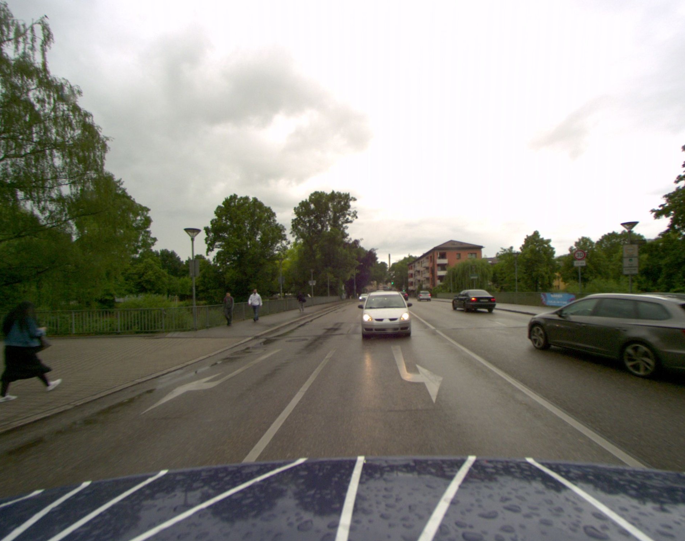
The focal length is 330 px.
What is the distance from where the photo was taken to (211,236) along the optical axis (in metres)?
61.9

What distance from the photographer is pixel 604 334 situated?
5.80 m

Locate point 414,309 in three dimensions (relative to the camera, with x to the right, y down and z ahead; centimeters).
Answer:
(542, 295, 2409)

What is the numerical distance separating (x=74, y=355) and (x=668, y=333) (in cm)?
1379

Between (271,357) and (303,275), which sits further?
(303,275)

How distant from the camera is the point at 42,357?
222 inches

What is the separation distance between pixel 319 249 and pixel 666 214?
5360 centimetres

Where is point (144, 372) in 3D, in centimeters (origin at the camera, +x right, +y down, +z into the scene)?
(-450, 234, 763)

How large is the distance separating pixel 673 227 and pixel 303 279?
6262cm

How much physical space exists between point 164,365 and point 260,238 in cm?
6422

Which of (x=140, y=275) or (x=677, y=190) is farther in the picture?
(x=140, y=275)

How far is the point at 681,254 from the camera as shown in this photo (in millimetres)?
17530

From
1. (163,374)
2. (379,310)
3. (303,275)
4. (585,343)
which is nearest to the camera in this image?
(585,343)

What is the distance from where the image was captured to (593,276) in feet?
173

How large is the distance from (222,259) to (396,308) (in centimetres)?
5366

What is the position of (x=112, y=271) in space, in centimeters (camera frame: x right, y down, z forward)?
(-1611, 10, 2422)

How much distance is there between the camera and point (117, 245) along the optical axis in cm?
2348

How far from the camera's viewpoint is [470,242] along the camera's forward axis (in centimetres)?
7884

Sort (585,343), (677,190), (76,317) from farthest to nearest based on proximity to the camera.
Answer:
(677,190), (76,317), (585,343)

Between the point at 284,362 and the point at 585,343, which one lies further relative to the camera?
the point at 284,362

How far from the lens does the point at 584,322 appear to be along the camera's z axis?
635 centimetres

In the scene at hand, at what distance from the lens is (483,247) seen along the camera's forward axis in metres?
77.1

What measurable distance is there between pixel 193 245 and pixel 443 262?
69083mm
